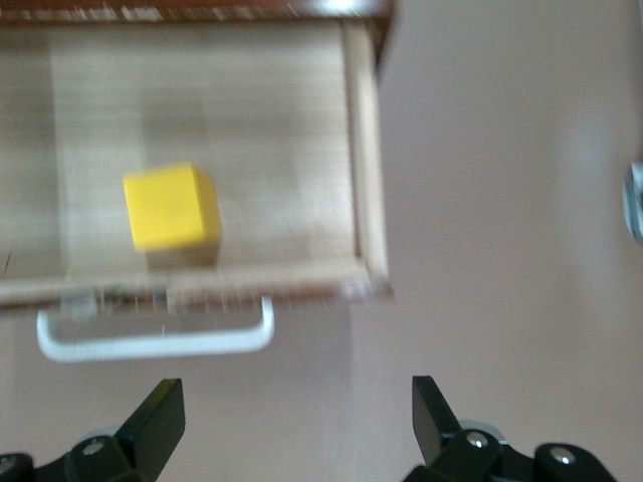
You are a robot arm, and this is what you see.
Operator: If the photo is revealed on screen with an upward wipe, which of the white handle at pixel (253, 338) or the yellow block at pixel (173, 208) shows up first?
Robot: the white handle
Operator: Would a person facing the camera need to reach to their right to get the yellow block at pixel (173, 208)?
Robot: yes
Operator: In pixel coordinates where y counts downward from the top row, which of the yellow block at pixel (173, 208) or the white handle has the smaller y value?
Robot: the yellow block
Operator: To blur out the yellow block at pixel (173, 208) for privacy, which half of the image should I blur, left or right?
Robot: left
